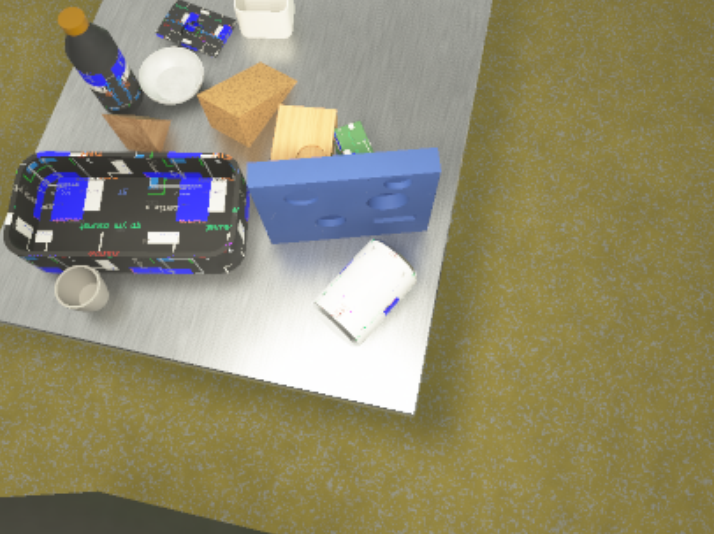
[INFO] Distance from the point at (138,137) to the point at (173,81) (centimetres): 11.7 cm
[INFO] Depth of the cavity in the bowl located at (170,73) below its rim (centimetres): 2.4 cm
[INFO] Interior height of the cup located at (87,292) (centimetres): 4.6 cm
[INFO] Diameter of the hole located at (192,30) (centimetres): 3.2 cm
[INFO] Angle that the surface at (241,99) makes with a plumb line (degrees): 56 degrees
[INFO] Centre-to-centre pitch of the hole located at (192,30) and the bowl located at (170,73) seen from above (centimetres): 8.4 cm
